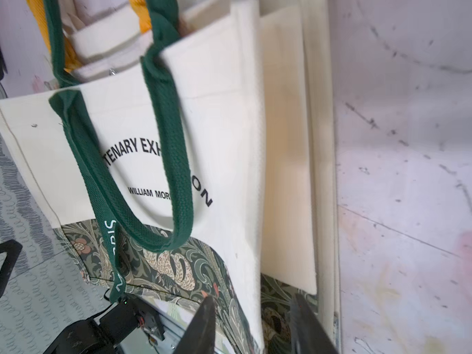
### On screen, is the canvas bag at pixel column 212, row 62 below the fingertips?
No.

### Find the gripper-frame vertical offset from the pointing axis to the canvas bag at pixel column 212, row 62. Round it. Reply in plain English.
3 inches up in the tool frame.

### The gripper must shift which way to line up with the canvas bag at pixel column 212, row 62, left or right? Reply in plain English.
Left for the canvas bag at pixel column 212, row 62.

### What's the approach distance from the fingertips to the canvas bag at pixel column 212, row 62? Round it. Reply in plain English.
Close to 2 inches.

